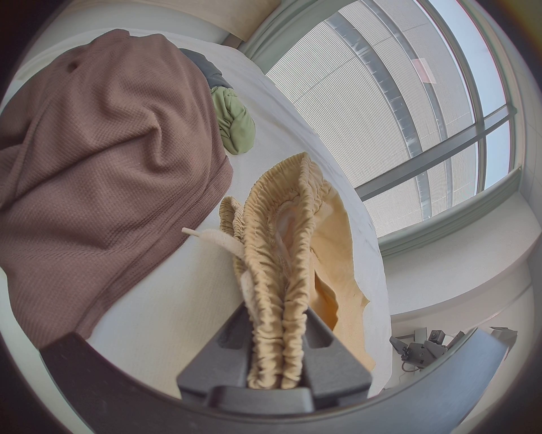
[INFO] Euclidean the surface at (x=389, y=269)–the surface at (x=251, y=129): 2271 millimeters.
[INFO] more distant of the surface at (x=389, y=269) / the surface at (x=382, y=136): The surface at (x=389, y=269).
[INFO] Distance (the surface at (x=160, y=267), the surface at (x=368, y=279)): 664 millimeters.
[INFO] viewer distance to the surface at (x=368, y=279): 497 millimeters.
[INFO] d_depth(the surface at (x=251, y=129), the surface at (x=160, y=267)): 122 millimeters.
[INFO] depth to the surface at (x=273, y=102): 486 millimeters.
